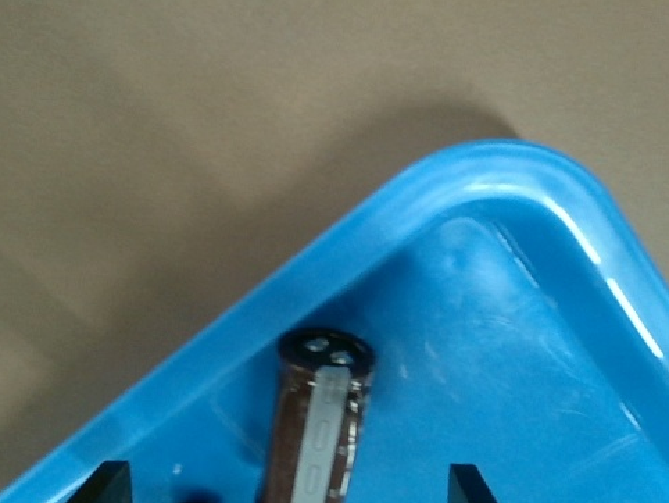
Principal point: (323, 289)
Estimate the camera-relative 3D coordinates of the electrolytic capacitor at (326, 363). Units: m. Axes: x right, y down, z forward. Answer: [0.001, 0.021, 0.152]
